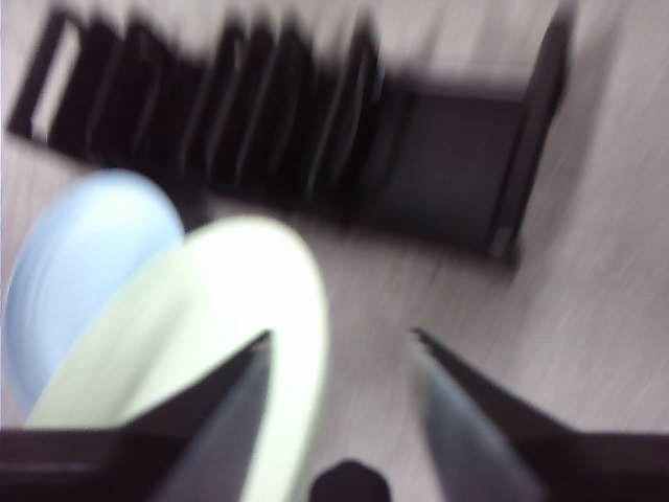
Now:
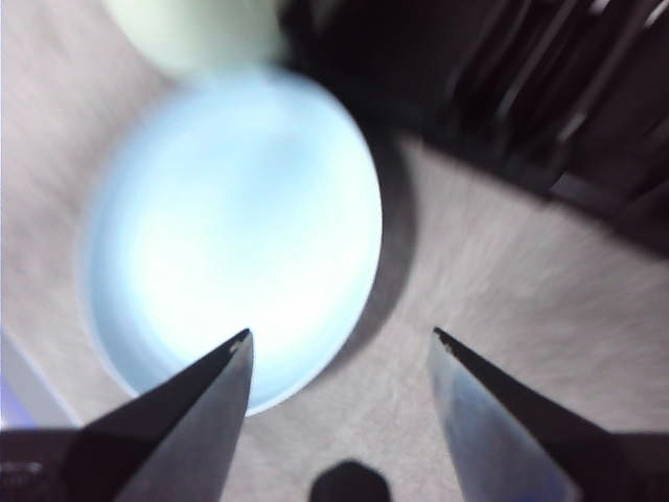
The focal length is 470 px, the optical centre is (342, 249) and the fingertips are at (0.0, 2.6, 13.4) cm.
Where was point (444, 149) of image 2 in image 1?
[233, 196]
